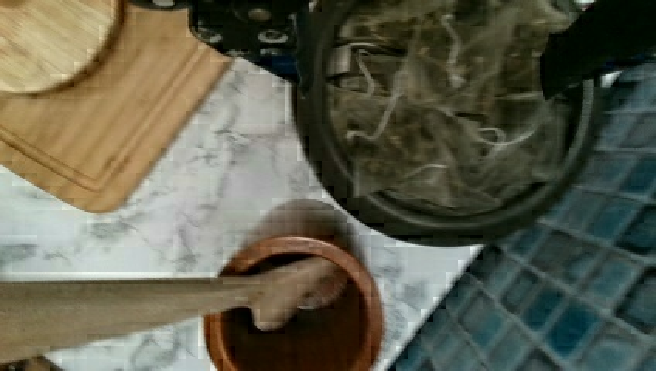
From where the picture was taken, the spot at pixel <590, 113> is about 23 centimetres away.
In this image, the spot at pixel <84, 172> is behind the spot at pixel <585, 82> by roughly 12 centimetres.
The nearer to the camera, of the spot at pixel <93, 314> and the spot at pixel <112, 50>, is the spot at pixel <93, 314>.
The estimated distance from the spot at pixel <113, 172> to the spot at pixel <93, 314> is 25 centimetres.
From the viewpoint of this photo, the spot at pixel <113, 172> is 36 centimetres away.
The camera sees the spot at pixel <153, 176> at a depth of 37 centimetres.
